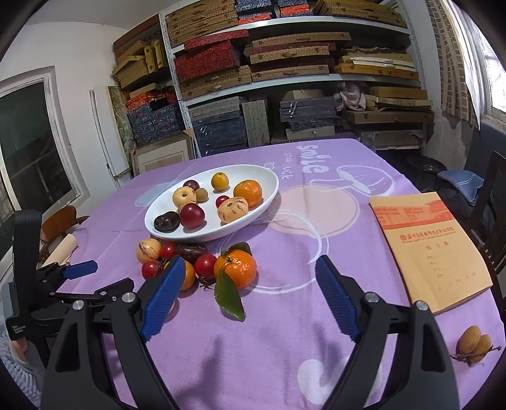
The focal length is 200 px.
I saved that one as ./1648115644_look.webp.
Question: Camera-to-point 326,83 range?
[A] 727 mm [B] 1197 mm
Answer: B

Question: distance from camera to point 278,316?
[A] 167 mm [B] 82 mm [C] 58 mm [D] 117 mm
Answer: A

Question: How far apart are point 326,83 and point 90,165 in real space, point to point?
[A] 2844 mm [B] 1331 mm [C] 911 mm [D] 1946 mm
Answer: D

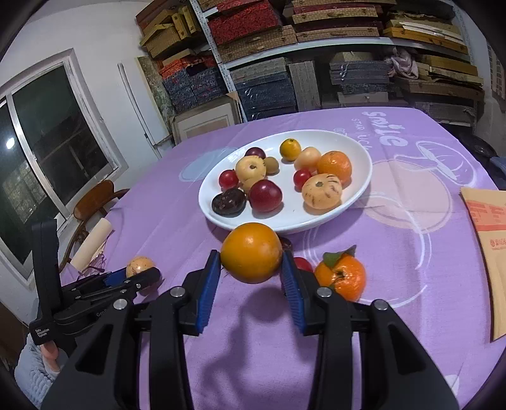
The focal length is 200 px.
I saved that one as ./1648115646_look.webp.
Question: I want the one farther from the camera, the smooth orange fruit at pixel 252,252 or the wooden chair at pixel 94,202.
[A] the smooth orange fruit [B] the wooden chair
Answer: B

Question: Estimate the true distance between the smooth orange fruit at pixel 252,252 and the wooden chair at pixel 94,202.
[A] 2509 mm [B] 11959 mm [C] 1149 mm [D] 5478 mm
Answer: C

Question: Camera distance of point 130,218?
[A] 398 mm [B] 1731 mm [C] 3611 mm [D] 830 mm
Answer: A

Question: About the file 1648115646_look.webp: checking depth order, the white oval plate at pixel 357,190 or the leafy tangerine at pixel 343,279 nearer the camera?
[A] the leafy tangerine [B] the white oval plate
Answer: A

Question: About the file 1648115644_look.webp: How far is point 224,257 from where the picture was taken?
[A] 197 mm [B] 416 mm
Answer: A

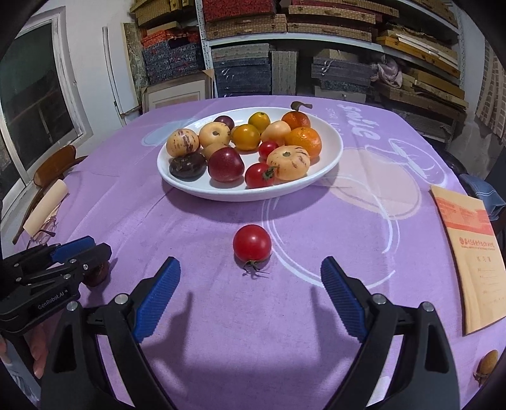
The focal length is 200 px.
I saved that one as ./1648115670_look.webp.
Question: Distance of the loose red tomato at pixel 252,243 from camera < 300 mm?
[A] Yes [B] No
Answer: A

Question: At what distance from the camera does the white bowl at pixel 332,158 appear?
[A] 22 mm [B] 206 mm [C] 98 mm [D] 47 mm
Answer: B

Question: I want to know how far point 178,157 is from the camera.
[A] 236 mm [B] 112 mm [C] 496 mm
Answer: A

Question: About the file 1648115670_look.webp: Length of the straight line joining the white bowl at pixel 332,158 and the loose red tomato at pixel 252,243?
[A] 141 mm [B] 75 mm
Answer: A

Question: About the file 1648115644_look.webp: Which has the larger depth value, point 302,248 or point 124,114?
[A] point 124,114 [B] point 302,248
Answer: A

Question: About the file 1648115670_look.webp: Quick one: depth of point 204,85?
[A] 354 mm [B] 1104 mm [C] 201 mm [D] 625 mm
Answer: B

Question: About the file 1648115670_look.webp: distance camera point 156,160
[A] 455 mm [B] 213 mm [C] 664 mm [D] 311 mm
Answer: D

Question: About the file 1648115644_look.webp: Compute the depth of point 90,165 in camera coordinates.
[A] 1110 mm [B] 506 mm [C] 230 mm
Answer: A

